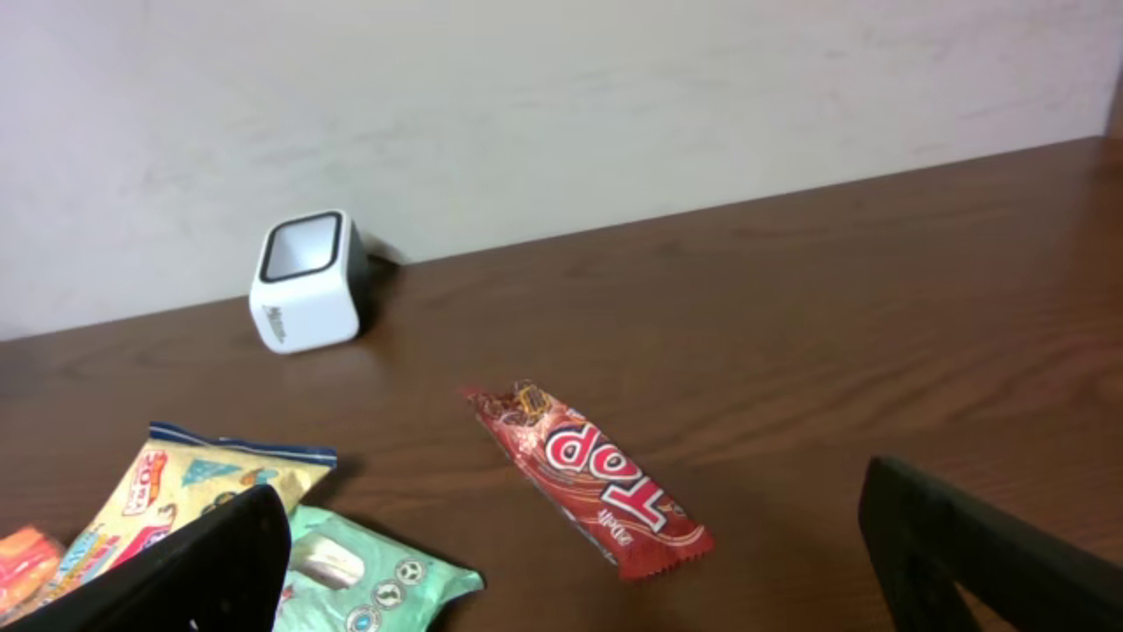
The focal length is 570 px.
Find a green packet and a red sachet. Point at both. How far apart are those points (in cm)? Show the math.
Green packet: at (369, 585), depth ≈ 25.1 cm
Red sachet: at (629, 517), depth ≈ 27.3 cm
Offset across the image ≈ 12.0 cm
Depth offset = 27.3 - 25.1 = 2.2 cm
Straight-line distance = √(offset across the image² + depth offset²) = √(12.0² + 2.2²) = 12.2 cm
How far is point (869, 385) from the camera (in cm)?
34.7
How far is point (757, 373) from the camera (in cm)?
37.5
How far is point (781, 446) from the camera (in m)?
0.319
